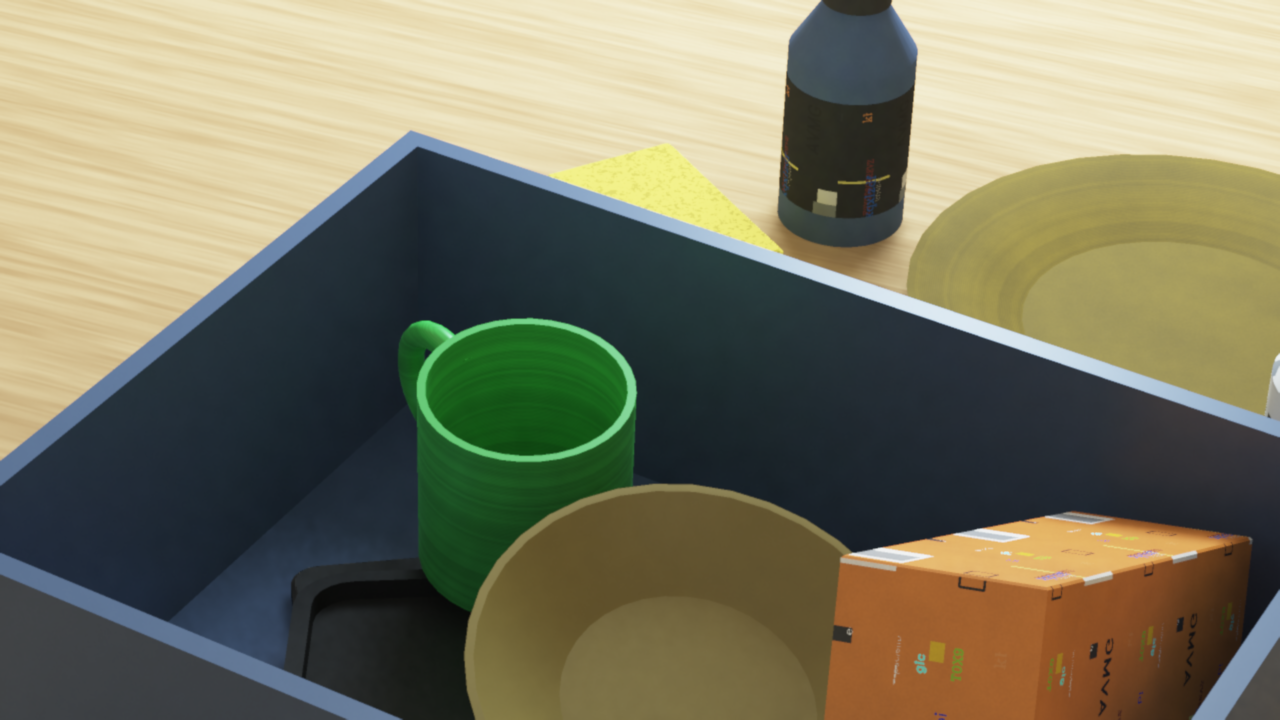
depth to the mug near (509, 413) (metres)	1.3
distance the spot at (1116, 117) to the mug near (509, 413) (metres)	0.4
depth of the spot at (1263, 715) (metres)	1.1
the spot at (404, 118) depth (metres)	1.6
